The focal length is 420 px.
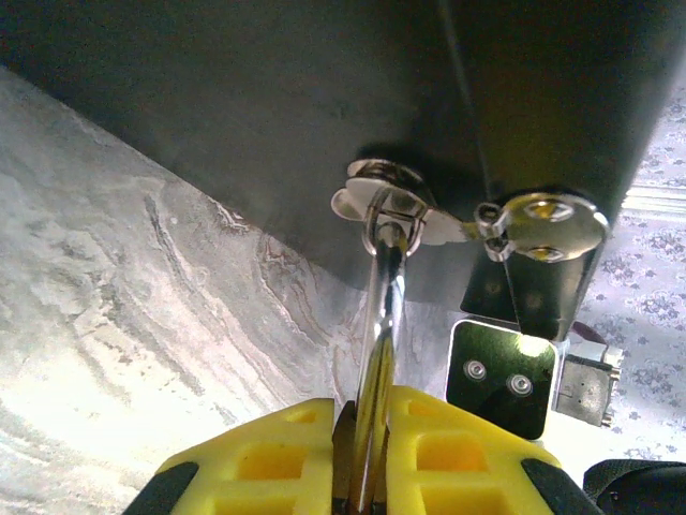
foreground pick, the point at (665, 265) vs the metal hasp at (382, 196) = the metal hasp at (382, 196)
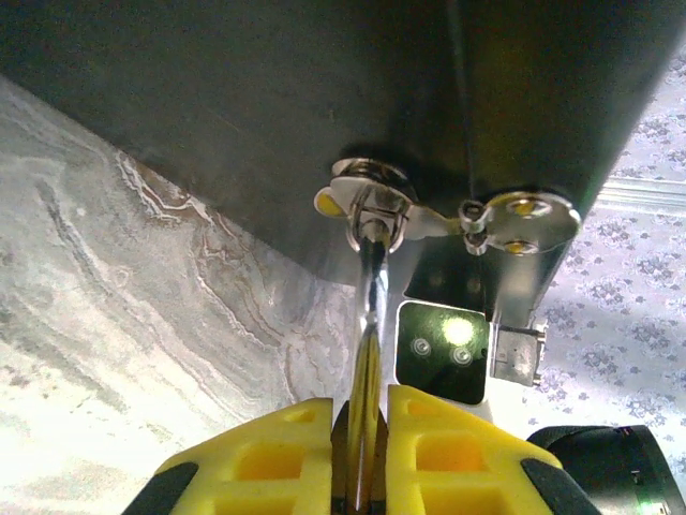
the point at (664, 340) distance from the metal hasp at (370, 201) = 75 cm
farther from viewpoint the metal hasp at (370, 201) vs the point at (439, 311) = the point at (439, 311)
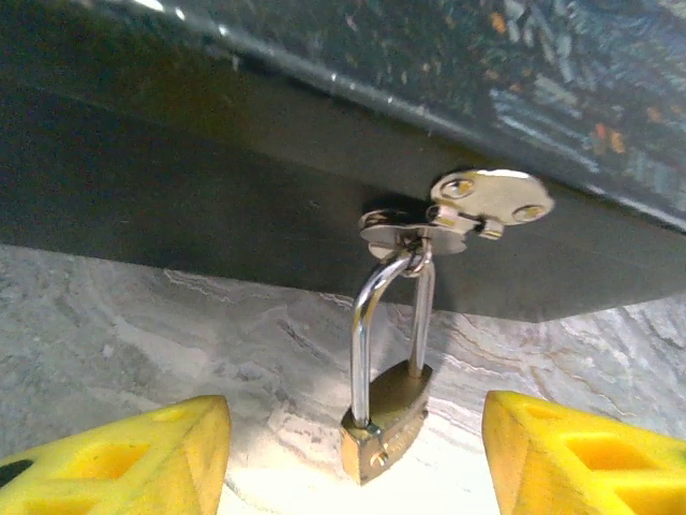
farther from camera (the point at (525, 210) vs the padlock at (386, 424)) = the padlock at (386, 424)
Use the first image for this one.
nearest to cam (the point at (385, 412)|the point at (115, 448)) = the point at (385, 412)
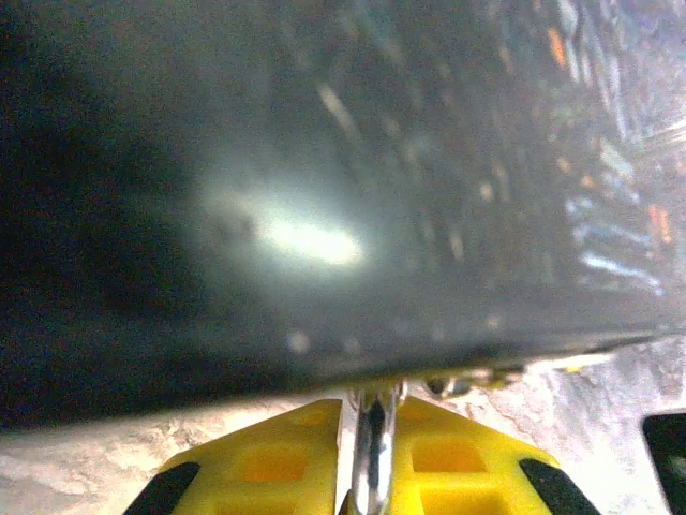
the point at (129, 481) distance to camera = 8 cm
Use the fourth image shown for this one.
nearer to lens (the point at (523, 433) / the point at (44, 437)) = the point at (44, 437)
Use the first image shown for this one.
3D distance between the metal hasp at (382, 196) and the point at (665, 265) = 80 cm
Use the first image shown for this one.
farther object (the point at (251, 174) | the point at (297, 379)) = the point at (297, 379)
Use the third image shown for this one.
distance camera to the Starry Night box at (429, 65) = 6 cm
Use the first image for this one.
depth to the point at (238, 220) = 12 cm
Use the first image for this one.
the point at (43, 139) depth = 7 cm
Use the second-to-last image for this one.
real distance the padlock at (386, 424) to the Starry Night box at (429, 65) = 8 cm
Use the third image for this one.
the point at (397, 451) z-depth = 12 cm
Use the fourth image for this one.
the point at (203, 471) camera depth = 6 cm
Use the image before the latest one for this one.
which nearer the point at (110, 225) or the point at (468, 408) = the point at (110, 225)
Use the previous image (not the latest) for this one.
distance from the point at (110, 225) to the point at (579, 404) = 19 cm
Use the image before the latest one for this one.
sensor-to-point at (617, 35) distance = 9 cm
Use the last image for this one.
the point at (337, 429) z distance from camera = 7 cm
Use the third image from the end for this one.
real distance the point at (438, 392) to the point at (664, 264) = 69 cm
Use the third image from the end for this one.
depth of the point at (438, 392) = 18 cm
